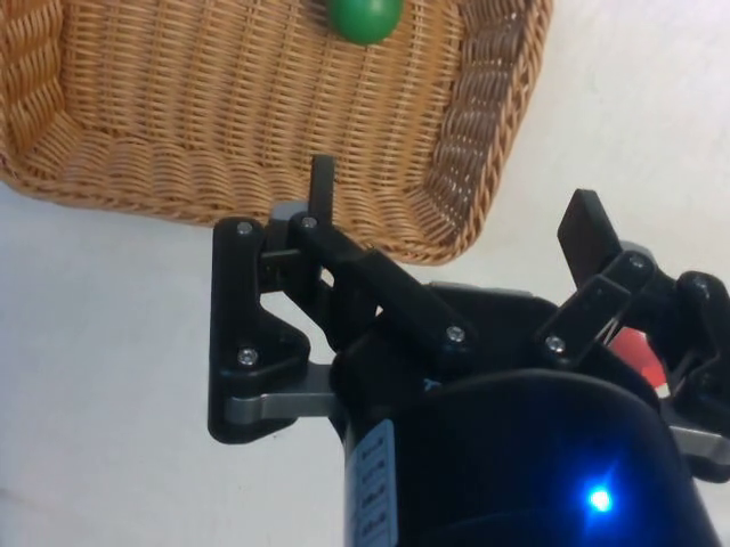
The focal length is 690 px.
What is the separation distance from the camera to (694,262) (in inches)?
22.59

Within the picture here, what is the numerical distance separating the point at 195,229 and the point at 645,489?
1.392 feet

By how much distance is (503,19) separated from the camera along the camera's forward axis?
41.5 cm

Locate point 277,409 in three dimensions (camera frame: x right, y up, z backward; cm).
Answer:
(-1.9, -2.7, -14.9)

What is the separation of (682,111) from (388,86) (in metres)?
0.219

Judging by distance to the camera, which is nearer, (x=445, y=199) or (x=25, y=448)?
(x=445, y=199)

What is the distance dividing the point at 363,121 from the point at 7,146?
0.210m

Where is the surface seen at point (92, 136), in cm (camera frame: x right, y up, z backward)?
(-16.9, 9.3, -43.2)

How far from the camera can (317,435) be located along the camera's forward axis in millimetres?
606

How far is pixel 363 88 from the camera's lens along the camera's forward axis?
44.7cm

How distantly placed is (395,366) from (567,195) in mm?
418

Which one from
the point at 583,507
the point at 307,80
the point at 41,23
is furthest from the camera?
the point at 307,80

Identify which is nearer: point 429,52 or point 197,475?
point 429,52

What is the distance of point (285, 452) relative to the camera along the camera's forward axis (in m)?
0.610

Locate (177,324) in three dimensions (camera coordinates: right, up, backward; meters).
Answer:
(-0.144, -0.029, -0.526)

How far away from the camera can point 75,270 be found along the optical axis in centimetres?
49.2

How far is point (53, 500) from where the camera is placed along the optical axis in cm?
59.6

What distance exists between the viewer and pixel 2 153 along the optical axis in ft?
1.227

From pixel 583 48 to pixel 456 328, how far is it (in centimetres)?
39.2

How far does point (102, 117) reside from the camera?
0.433m

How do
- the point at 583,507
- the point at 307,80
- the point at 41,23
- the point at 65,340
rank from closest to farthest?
the point at 583,507
the point at 41,23
the point at 307,80
the point at 65,340

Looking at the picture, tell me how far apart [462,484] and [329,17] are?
36.4 centimetres
